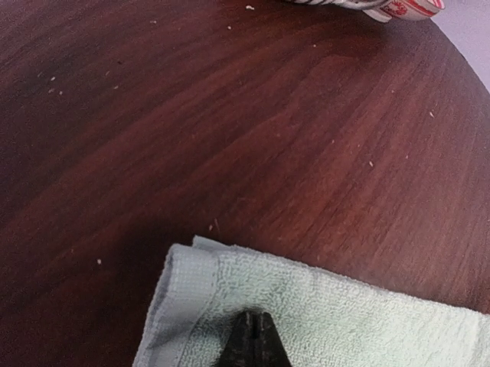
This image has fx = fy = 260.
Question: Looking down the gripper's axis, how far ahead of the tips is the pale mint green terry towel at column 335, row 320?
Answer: Something like 0.7 centimeters.

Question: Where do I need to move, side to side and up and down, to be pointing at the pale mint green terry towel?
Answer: 3.7 centimeters to the right and 1.0 centimeters down in the tool frame.

